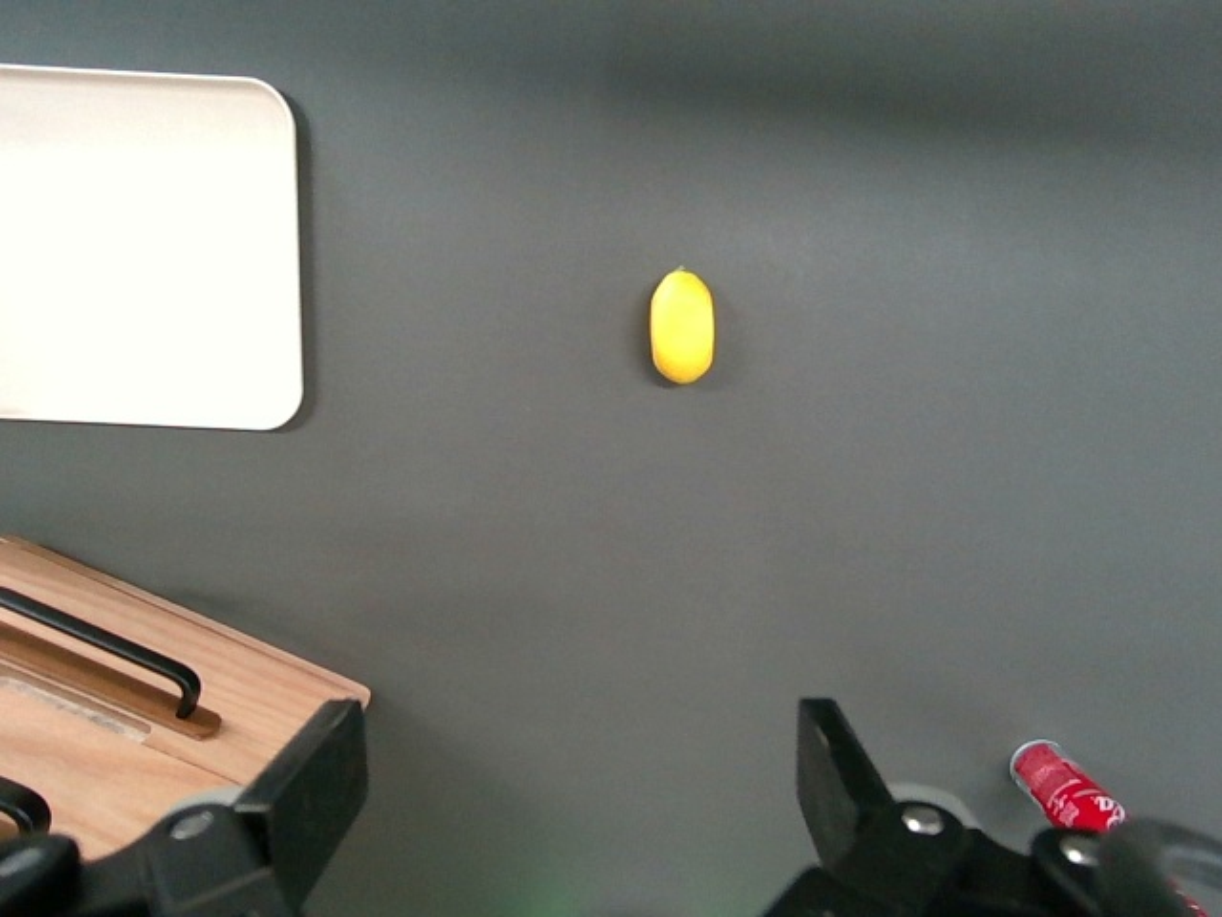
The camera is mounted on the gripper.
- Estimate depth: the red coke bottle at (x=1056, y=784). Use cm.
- 60.3 cm.
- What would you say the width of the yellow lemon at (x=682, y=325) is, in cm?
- About 5.2 cm, judging by the image.
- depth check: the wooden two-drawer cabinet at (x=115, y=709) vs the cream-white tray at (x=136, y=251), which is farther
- The cream-white tray is the farther one.
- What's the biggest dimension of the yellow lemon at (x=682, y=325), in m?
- Best guess, 0.087 m.
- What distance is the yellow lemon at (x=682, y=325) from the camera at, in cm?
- About 54.2 cm.
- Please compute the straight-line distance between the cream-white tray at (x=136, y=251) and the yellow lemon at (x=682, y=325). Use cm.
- About 43.0 cm.
